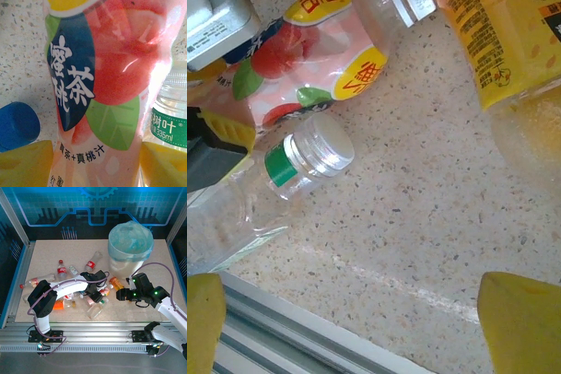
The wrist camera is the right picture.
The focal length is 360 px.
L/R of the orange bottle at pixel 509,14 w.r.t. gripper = right
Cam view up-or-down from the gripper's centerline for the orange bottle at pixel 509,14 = up
